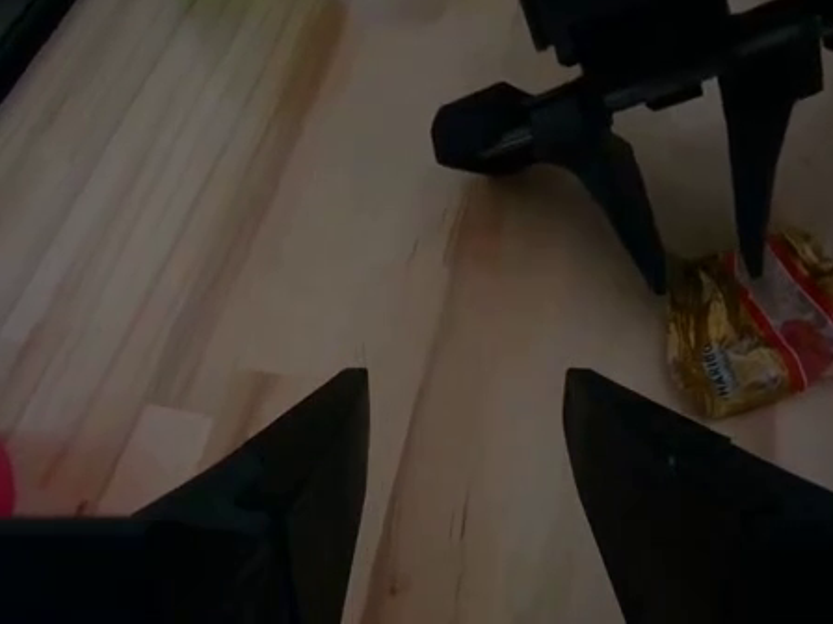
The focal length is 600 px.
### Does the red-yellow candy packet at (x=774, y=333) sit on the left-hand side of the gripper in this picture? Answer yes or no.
No

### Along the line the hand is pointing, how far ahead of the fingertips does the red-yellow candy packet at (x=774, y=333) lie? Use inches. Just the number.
5

